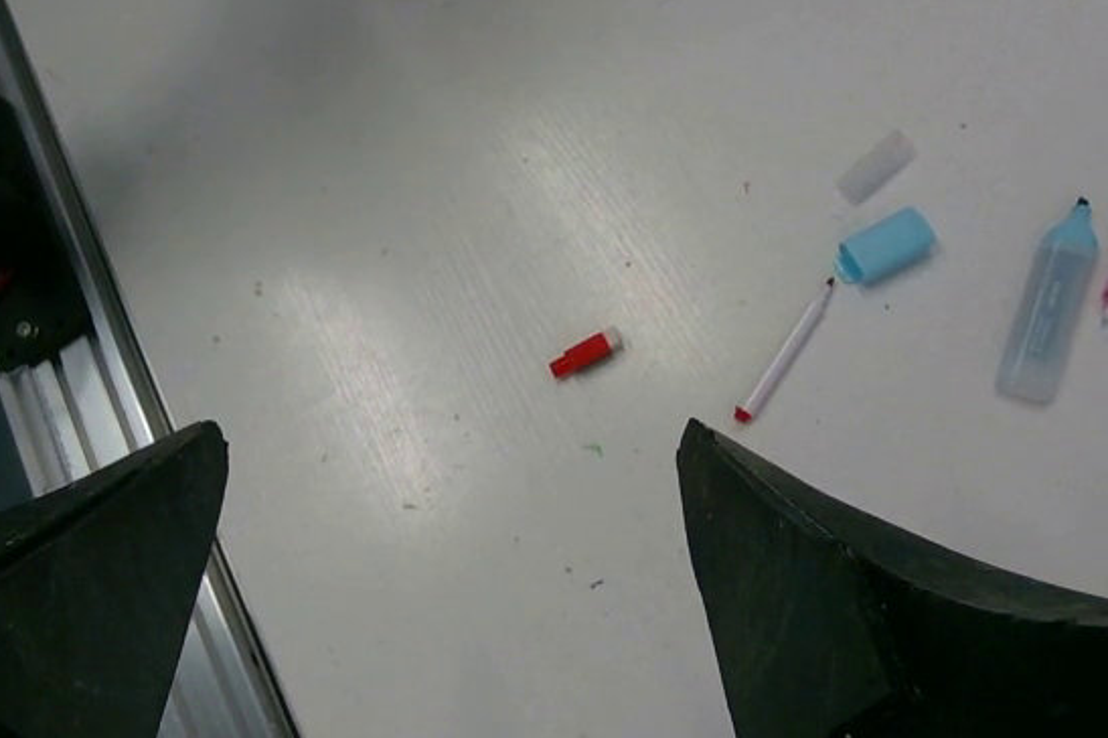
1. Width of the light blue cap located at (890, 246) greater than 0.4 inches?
Yes
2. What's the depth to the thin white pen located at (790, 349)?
About 16.1 inches
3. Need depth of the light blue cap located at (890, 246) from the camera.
About 15.5 inches
